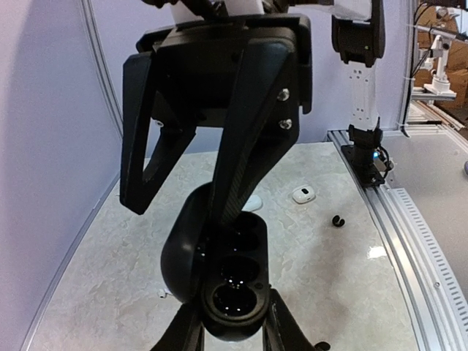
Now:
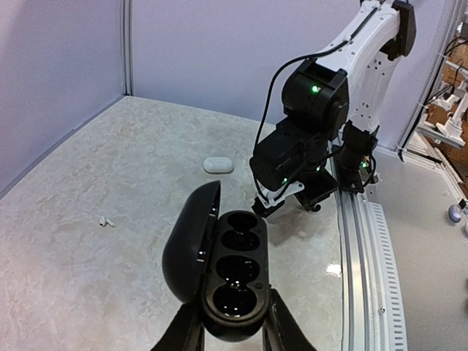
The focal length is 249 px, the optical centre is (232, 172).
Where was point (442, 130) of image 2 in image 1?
[431, 90]
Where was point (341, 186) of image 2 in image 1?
[363, 184]
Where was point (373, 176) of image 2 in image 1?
[388, 163]
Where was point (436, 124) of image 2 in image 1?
[424, 86]
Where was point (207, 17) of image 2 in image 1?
hidden
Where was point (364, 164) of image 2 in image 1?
[376, 154]
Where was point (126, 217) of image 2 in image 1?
hidden
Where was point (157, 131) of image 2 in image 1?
[176, 188]
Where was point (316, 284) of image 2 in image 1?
[373, 283]
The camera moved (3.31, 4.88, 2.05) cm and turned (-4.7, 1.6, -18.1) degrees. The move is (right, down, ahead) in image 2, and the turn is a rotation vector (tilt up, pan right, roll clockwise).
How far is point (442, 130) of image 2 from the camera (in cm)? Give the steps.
Same point in image 1: (431, 90)
Lens distortion: too large to triangulate
Depth by eye ≈ 100.8 cm
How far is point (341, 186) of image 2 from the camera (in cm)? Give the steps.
Same point in image 1: (363, 184)
Lens distortion: too large to triangulate
Depth by eye ≈ 55.6 cm
